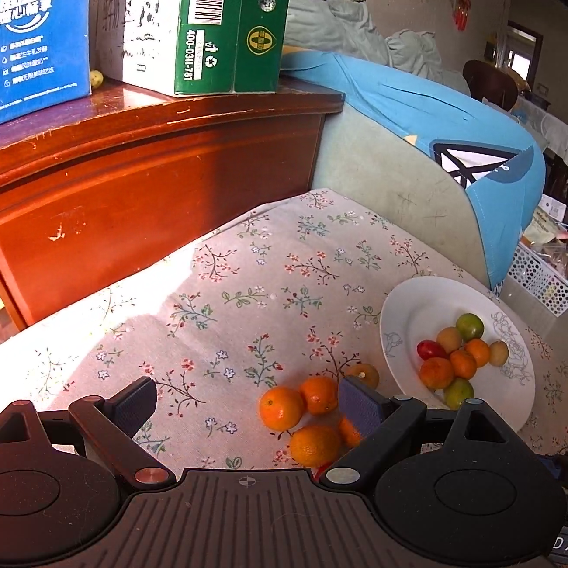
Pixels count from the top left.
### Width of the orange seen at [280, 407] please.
around 3.2 centimeters

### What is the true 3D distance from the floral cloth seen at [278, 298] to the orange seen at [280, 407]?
around 13.1 centimeters

